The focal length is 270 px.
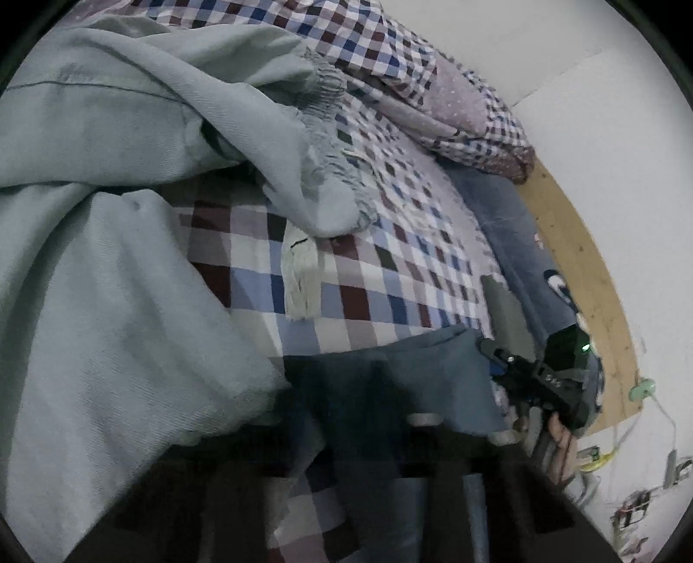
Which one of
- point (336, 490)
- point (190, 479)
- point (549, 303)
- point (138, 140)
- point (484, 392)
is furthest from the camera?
point (549, 303)

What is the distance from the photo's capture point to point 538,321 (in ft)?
1.863

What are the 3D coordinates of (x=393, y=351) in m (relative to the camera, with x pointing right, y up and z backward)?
(0.037, -0.037, -0.187)

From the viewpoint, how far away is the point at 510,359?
0.796ft

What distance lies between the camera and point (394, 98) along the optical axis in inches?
18.00

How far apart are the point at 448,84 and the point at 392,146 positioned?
28.6 centimetres

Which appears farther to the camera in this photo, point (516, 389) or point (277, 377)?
point (516, 389)

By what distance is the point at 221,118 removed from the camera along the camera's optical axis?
77 millimetres

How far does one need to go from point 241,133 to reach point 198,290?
66 millimetres

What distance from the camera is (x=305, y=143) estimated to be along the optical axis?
0.113 m

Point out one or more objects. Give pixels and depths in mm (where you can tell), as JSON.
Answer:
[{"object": "checked bedsheet", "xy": [390, 260], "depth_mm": 240}, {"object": "dark green cloth", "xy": [507, 312], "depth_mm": 442}, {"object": "checked quilt", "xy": [433, 87], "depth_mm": 452}, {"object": "wooden headboard", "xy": [576, 260]}, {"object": "large pale grey-green garment", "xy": [108, 303]}, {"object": "white fringed tag", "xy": [301, 277], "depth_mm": 153}]

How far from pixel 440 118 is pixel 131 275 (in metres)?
0.722

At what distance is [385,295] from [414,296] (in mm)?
51

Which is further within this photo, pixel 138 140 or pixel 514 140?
pixel 514 140

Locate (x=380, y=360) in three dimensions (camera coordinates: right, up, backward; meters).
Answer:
(0.025, -0.040, -0.168)

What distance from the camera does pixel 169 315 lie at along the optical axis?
8.9 cm

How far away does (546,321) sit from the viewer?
558mm

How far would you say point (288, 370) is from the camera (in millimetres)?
131
